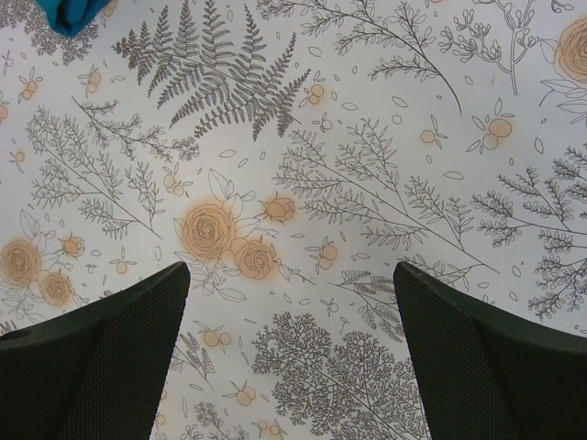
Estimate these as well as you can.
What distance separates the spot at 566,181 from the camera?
approx. 21.1 cm
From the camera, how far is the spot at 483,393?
approx. 7.9 cm
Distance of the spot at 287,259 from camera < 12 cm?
no
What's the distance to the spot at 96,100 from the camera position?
approx. 28.0 cm
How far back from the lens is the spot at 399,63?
approx. 23.1 cm
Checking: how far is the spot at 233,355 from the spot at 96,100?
approx. 22.2 cm
